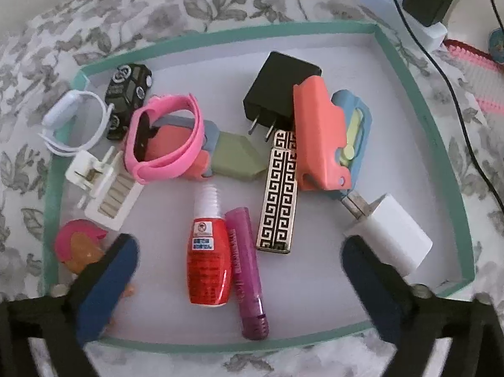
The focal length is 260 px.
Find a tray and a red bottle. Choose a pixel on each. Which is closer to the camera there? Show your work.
Tray: at (422, 109), depth ≈ 16.1 cm
Red bottle: at (209, 262), depth ≈ 13.8 cm
Comparison: 13.8 < 16.1
Closer: red bottle
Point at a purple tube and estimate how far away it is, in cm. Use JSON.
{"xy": [247, 276], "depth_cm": 13.8}
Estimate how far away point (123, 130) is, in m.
0.189
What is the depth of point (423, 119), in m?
0.162
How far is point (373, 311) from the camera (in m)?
0.073
